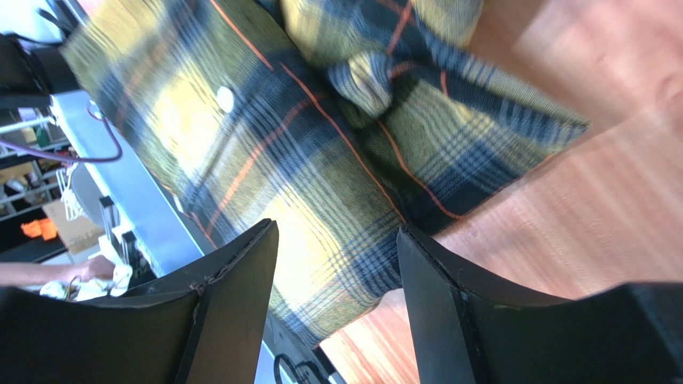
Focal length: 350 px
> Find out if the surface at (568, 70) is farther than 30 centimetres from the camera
no
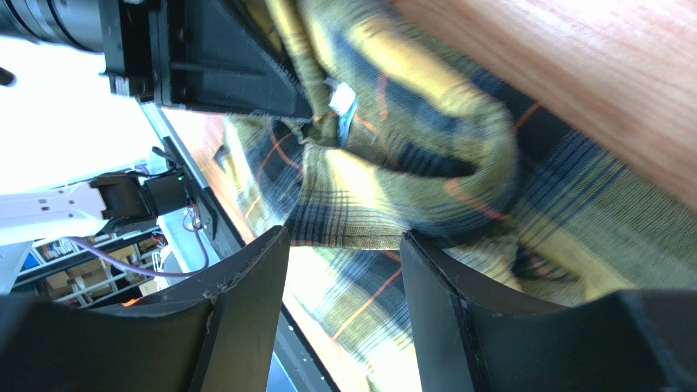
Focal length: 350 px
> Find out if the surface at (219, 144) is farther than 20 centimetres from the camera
yes
